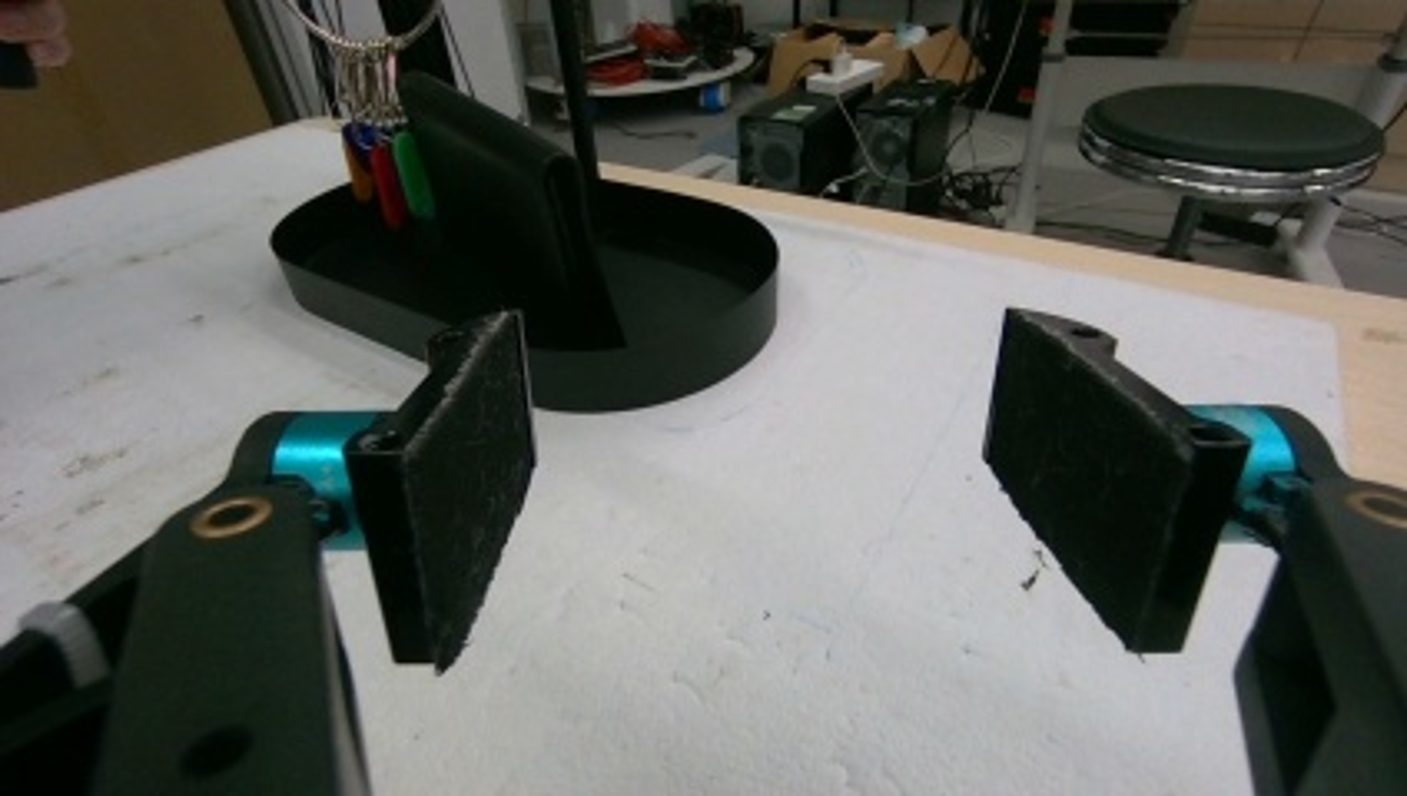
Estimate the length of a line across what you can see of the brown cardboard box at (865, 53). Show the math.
Real size: about 65.3 cm
Opposite edges: (772, 60), (967, 46)
Size in pixels = sqrt((967 - 772)^2 + (60 - 46)^2) = 196 px
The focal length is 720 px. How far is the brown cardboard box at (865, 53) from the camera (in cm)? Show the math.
Distance from the camera = focal length * real size / size in pixels = 720 * 65.3 / 196 = 239.9 cm
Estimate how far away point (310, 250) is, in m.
0.421
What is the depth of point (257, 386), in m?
0.323
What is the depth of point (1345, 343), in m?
0.312
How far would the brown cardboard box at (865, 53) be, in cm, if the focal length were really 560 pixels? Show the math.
Distance from the camera = focal length * real size / size in pixels = 560 * 65.3 / 196 = 186.6 cm
